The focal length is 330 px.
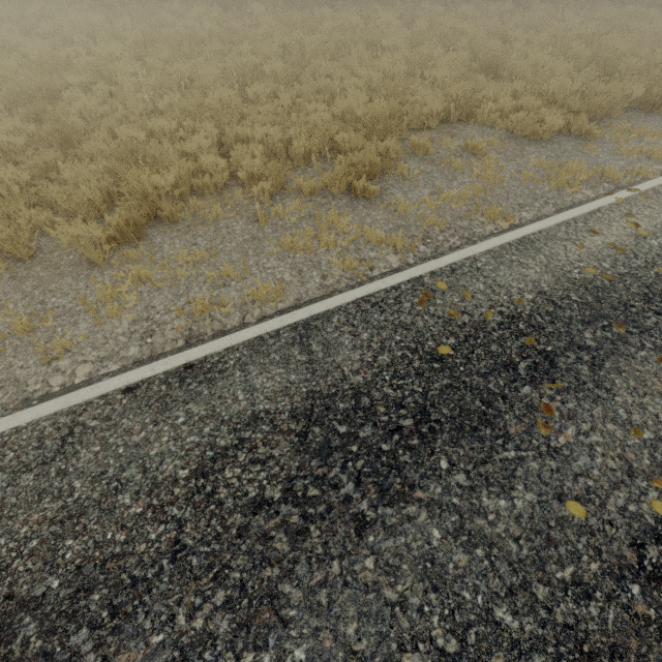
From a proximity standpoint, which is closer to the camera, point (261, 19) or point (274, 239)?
point (274, 239)

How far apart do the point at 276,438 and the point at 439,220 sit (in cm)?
406

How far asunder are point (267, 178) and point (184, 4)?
10.8 metres

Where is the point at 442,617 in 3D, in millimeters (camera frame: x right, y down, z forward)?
(751, 1931, 2234)

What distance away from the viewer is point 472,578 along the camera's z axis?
2.36m

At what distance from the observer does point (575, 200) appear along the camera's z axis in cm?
559

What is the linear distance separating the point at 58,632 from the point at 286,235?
15.0 ft

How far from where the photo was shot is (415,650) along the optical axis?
2.13 meters

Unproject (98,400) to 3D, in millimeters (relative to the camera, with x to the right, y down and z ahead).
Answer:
(-2260, 679, 3221)

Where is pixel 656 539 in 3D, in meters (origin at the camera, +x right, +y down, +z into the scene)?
(2.47, 1.58, 2.51)

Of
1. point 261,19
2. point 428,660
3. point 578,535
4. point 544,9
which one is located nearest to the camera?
point 428,660

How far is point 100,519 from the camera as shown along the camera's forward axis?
2.58m

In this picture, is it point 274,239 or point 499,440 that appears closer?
point 499,440

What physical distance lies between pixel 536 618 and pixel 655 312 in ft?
11.9

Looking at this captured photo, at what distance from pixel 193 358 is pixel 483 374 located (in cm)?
302

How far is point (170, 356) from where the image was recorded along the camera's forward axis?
3559mm

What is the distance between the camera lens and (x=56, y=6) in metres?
11.5

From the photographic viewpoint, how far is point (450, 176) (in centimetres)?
606

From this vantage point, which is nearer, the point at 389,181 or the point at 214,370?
the point at 214,370

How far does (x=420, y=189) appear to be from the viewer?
228 inches

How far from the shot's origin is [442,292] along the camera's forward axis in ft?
13.5

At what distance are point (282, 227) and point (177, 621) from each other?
15.1 feet

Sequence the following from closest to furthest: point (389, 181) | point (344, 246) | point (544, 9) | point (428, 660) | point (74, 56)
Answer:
point (428, 660) < point (344, 246) < point (389, 181) < point (74, 56) < point (544, 9)
